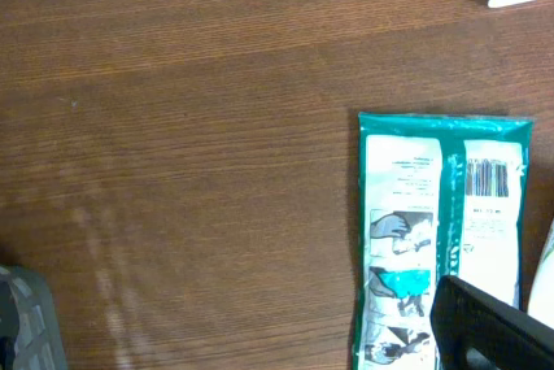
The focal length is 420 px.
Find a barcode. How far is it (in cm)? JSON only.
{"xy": [487, 181], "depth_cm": 34.3}
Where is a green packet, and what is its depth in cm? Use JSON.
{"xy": [443, 161], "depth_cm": 34.5}
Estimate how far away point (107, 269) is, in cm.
38.0
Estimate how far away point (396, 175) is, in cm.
34.8
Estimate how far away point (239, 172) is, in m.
0.38
